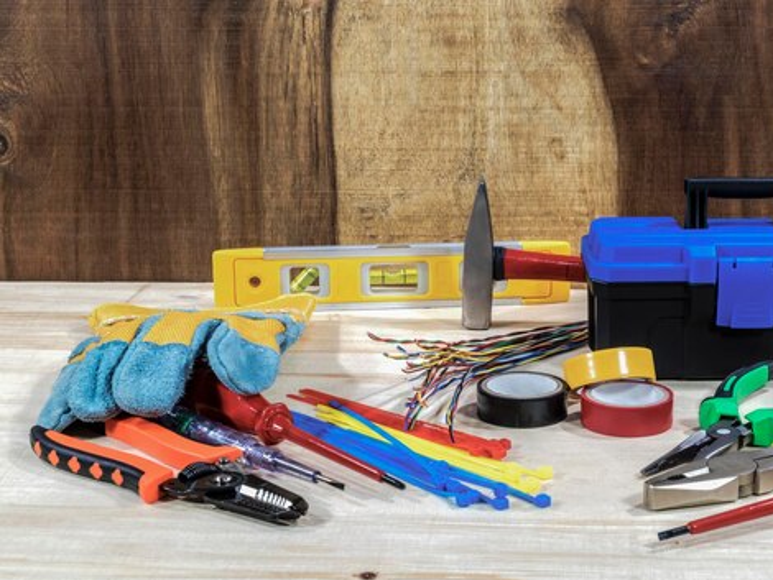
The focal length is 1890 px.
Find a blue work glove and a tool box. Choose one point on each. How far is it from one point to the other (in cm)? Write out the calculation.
Blue work glove: pixel (170, 357), depth ≈ 110.4 cm
Tool box: pixel (750, 288), depth ≈ 117.9 cm
Gap in the image plane ≈ 35.2 cm
Depth gap = 117.9 - 110.4 = 7.5 cm
Distance = sqrt(gap in the image plane^2 + depth gap^2) = sqrt(35.2^2 + 7.5^2) = 36.0 cm
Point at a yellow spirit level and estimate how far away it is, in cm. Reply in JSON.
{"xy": [370, 276], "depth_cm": 139.7}
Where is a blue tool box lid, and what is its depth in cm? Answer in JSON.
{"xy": [740, 247], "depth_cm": 118.1}
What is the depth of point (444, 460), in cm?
105.2
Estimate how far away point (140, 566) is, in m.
0.95
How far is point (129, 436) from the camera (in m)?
1.09
